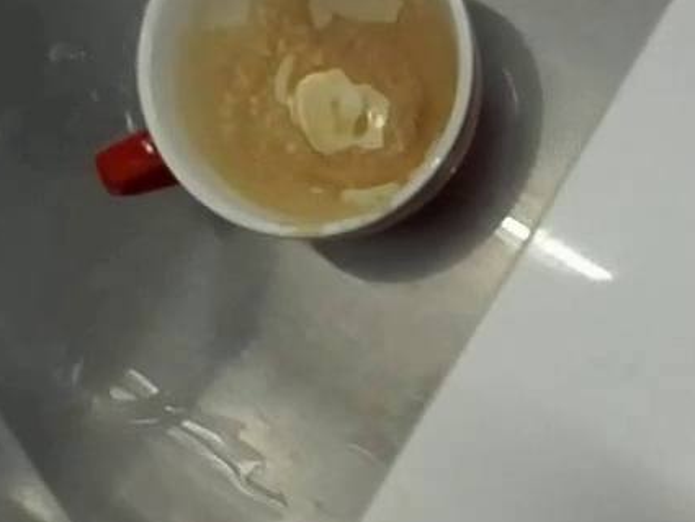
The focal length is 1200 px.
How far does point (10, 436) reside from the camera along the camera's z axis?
434mm

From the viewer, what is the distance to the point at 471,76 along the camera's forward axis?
0.330 m

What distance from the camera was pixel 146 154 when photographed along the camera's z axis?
1.194ft

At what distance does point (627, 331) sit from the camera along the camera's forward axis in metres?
0.212

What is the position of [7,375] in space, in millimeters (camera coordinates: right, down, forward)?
(-111, 40, 436)

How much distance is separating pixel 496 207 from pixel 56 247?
0.148 metres

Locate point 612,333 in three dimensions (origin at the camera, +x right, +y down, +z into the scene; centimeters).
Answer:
(4.7, 1.3, 21.3)

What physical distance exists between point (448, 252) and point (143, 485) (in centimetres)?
12.9

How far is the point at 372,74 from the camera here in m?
0.395

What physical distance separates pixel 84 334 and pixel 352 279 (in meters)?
0.093

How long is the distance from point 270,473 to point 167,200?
9.6 centimetres

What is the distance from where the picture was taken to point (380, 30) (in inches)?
15.41

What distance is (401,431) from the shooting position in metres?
0.397

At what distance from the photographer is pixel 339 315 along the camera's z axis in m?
0.405

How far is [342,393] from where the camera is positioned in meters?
0.403

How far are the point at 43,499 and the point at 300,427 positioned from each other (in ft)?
0.300

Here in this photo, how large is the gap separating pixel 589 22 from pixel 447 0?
73mm

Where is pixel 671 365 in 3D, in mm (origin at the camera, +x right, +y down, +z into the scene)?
(58, 18, 210)
